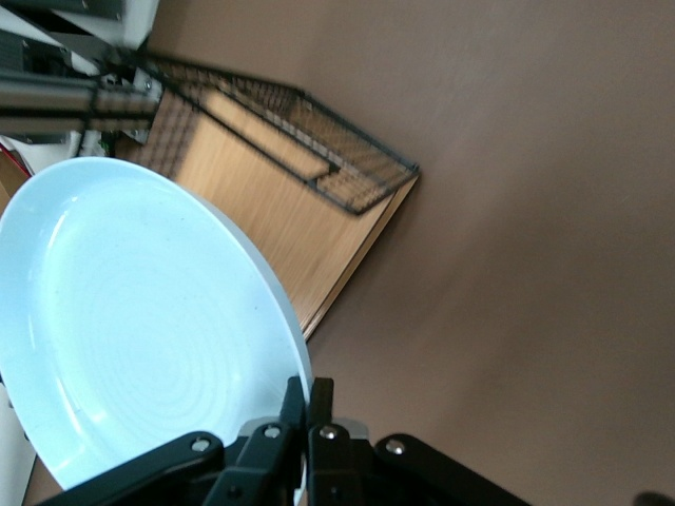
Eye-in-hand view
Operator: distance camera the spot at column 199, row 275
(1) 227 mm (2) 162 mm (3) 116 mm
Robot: (2) 162 mm
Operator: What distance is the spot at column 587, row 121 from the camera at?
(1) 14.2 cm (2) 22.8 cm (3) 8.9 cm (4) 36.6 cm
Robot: (4) 36.6 cm
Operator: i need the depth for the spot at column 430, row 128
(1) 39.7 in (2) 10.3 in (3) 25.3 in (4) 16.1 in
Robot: (4) 16.1 in
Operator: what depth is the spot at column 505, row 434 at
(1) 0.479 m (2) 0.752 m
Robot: (1) 0.479 m
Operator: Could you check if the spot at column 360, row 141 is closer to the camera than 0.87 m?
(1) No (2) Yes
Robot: (2) Yes
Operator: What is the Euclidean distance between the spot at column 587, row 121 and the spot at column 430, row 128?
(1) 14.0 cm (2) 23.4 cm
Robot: (1) 14.0 cm
